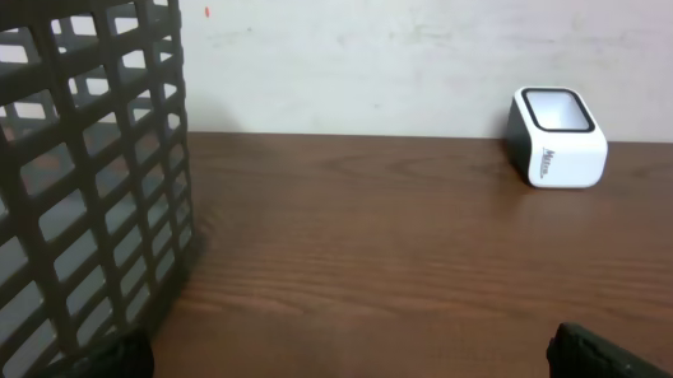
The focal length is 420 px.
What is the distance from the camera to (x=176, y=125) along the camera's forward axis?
0.931 ft

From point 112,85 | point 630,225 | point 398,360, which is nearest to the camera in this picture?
point 112,85

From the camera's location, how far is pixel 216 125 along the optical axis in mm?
627

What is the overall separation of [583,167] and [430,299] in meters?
0.272

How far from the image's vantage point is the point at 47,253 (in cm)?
17.7

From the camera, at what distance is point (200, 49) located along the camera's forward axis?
57.2 cm

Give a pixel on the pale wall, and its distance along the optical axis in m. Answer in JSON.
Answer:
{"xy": [357, 47], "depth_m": 0.559}

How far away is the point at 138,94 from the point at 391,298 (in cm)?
23.1

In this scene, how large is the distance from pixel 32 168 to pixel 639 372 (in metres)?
0.198

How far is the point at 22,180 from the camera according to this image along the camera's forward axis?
0.159 metres

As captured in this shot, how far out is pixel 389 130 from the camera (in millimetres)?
615

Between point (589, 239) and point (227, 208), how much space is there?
37.1cm

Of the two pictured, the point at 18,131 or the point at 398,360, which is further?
the point at 398,360

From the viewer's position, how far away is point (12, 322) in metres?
0.169

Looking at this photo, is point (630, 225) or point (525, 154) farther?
point (525, 154)

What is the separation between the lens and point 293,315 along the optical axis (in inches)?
12.51

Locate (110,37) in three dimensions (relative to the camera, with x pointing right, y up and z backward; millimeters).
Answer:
(-104, 70, -194)

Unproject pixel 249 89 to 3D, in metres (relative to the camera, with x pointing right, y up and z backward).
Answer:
(-0.124, 0.141, -0.597)
